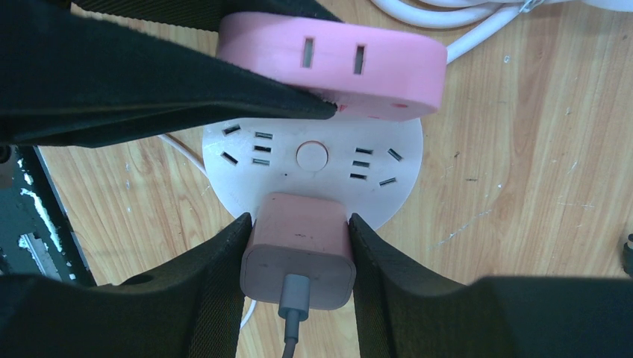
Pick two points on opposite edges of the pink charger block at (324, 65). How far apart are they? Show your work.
Actual span ~ 5.8 cm
Endpoints: (217, 50), (443, 83)
Span in pixels = sqrt((443 - 217)**2 + (83 - 50)**2) = 228 px
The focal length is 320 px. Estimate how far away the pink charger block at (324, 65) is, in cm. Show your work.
Distance = focal length * actual span / span in pixels = 320 * 5.8 / 228 = 8.1 cm
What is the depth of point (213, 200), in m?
0.187
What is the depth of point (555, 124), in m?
0.168
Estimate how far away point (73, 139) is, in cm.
9.1
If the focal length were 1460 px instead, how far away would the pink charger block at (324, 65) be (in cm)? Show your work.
Distance = focal length * actual span / span in pixels = 1460 * 5.8 / 228 = 37.1 cm
